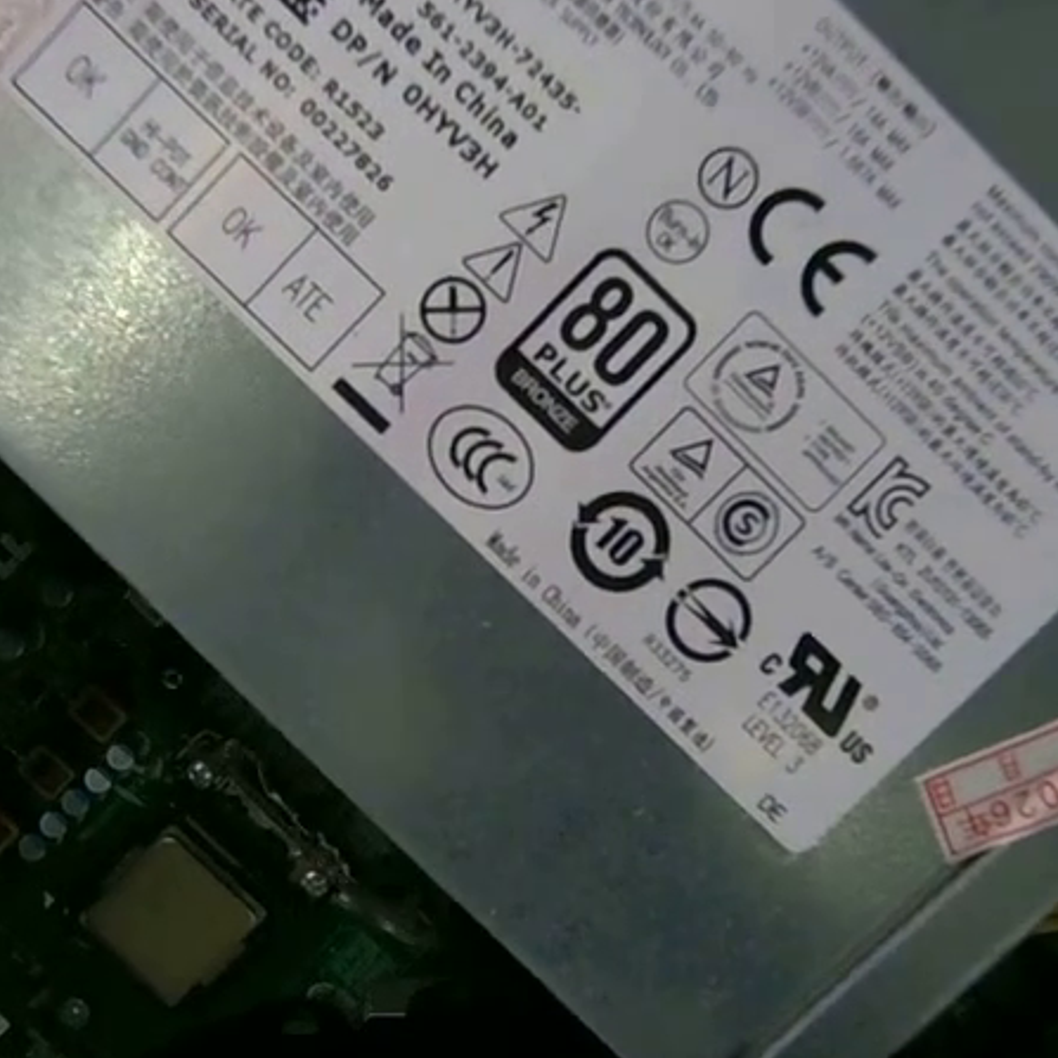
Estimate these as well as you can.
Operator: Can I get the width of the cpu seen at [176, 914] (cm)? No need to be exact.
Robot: about 3 cm
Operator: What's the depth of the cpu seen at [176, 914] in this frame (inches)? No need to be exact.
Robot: about 8 in
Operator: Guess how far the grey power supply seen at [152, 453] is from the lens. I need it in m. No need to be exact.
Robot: about 0.06 m
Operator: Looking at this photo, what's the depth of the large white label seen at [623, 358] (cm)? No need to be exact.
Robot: about 6 cm
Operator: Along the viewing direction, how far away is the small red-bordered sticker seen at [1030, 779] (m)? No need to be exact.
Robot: about 0.07 m
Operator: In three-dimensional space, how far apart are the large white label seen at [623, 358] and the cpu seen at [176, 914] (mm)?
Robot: about 190 mm
